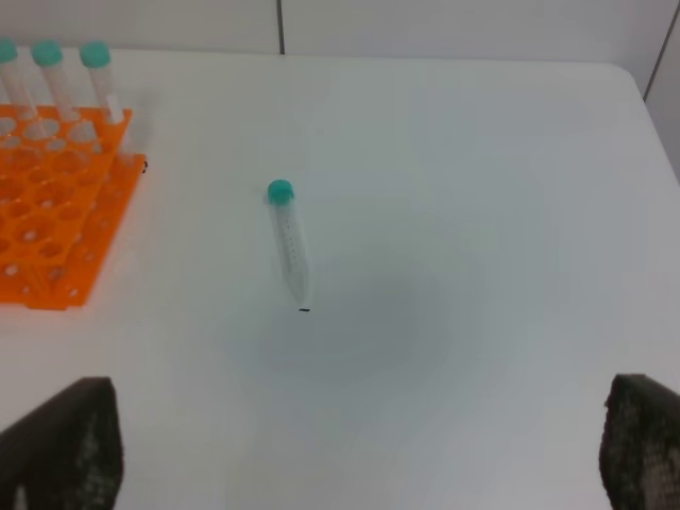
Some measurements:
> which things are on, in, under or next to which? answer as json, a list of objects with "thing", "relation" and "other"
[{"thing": "loose tube with teal cap", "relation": "on", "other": "white table"}, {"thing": "orange rack", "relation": "on", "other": "white table"}, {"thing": "three tubes with teal caps", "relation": "in", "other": "orange rack"}]
> Compared with the test tube @ (288, 241), is the surface at (325, 470) farther from the camera? (yes/no)
No.
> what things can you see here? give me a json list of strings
["orange rack", "clear tubes with teal caps", "white table", "black gripper fingers"]
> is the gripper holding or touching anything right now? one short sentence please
no, the gripper is open and isn't holding anything.
